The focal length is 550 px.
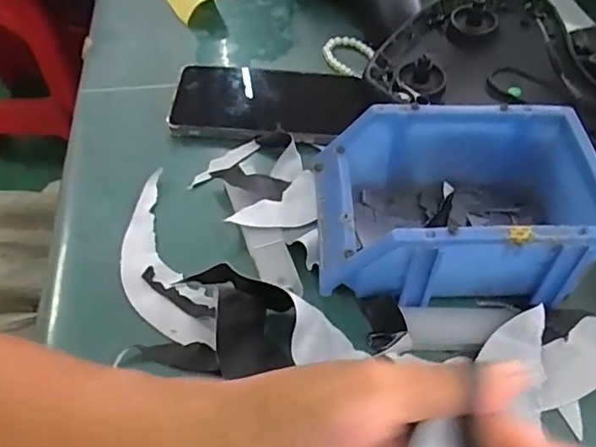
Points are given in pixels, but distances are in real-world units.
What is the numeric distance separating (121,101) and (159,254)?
0.592 feet

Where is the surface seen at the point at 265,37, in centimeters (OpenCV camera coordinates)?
(-3.4, -19.8, 58.8)

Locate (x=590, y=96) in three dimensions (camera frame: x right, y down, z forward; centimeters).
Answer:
(23.4, -10.2, 42.9)

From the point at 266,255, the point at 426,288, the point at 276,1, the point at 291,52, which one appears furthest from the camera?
the point at 276,1

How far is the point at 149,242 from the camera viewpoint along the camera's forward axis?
15.33 inches

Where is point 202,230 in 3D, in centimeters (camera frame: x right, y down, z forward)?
(-6.8, 0.5, 39.9)

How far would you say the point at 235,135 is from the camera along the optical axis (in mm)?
462

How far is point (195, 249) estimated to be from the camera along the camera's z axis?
1.269ft

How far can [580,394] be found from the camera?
1.031ft

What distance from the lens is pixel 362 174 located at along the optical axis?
0.42m

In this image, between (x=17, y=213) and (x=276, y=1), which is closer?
(x=276, y=1)

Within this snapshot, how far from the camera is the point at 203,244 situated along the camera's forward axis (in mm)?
390

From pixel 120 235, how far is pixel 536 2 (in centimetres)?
39.6

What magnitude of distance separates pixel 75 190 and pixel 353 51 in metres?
0.31

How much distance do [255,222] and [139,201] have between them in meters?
0.09

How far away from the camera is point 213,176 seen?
1.407 feet

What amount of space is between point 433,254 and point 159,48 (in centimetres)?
39.9

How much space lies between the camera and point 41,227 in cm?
91.6

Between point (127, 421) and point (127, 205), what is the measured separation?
8.87 inches

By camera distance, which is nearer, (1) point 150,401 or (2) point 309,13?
(1) point 150,401

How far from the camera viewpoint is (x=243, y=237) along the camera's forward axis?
1.280 feet

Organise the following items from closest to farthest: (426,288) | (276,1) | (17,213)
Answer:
(426,288) < (276,1) < (17,213)
